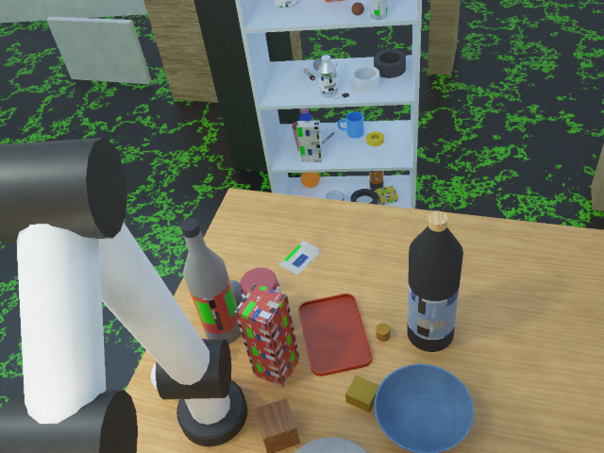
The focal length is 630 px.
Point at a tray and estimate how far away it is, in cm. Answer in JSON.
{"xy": [334, 335], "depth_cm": 121.4}
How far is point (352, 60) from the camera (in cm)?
234.5
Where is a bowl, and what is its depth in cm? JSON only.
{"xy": [424, 409], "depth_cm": 108.7}
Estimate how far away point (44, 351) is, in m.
0.554
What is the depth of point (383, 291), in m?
1.280
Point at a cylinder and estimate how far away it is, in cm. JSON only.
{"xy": [382, 332], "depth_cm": 118.1}
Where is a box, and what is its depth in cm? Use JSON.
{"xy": [268, 334], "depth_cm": 103.2}
